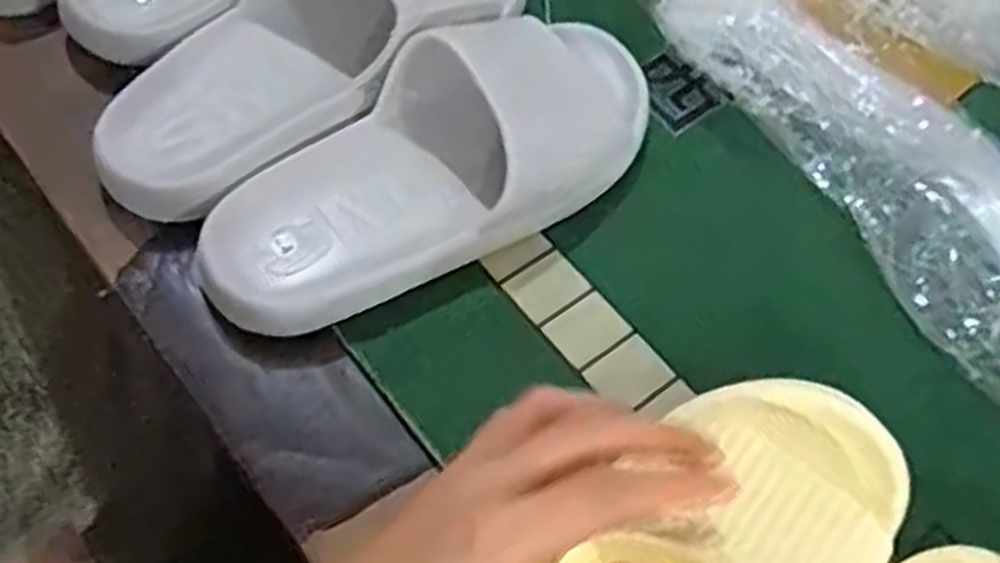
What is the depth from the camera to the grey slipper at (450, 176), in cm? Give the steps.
Edges: (196, 268), (636, 59)
True span across the line of sight ~ 25.0 cm
Span in the image = sqrt((636 - 196)**2 + (268 - 59)**2) = 487 px
Focal length ~ 910 px
Distance = focal length * true span / span in the image = 910 * 25.0 / 487 = 46.7 cm
